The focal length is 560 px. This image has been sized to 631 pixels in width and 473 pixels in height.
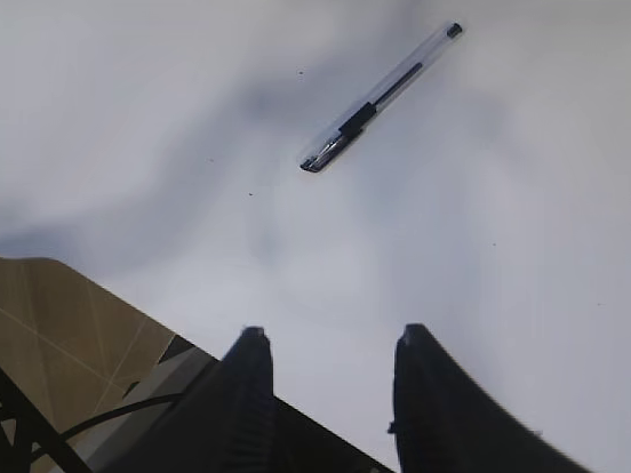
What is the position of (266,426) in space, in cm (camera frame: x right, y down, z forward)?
(-0.9, 3.7, 11.1)

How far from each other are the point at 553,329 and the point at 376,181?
157mm

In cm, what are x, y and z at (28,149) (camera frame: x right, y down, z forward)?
(-23.2, -7.1, 46.3)

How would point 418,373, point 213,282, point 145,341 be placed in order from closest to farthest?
1. point 418,373
2. point 213,282
3. point 145,341

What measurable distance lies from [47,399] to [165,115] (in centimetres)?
102.7

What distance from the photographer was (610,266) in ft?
1.21

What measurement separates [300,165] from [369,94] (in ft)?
0.24

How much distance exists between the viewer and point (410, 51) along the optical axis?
0.41m

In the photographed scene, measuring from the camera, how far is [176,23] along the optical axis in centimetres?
44.6

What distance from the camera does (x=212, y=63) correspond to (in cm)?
43.7

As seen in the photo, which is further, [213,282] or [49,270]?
[49,270]

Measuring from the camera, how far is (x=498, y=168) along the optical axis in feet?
1.27

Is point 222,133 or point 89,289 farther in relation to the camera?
point 89,289

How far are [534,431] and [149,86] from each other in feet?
1.24

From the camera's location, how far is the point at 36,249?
45.4 centimetres

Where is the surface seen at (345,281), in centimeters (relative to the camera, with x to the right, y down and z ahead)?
(2.2, 3.3, 40.4)

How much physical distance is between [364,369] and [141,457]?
13.15 inches

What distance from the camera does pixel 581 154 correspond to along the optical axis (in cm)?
37.8

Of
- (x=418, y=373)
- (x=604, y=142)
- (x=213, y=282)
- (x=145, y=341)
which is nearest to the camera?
(x=418, y=373)

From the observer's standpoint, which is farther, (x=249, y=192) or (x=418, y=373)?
(x=249, y=192)

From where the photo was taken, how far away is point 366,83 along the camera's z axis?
41.1 cm

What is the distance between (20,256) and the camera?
0.46 meters

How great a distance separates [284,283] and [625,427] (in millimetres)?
246
